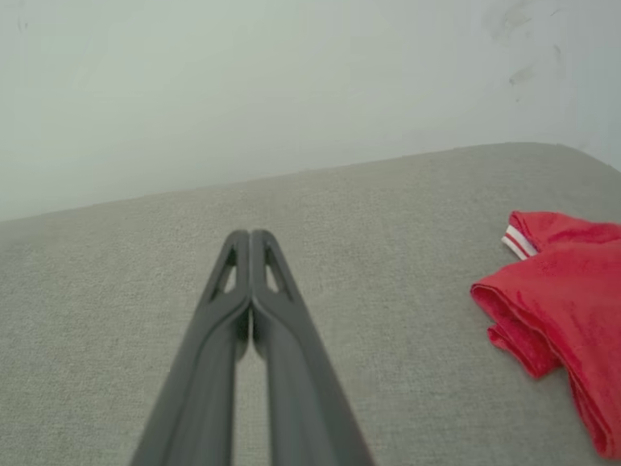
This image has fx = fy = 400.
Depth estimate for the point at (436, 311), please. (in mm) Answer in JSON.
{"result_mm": 303}
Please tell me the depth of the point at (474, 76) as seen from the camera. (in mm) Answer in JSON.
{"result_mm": 644}
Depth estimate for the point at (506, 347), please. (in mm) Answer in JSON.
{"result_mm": 274}
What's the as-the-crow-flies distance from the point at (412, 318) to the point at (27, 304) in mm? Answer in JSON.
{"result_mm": 354}
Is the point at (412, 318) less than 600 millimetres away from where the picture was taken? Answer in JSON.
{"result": true}
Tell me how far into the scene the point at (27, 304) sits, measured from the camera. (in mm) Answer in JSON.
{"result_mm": 351}
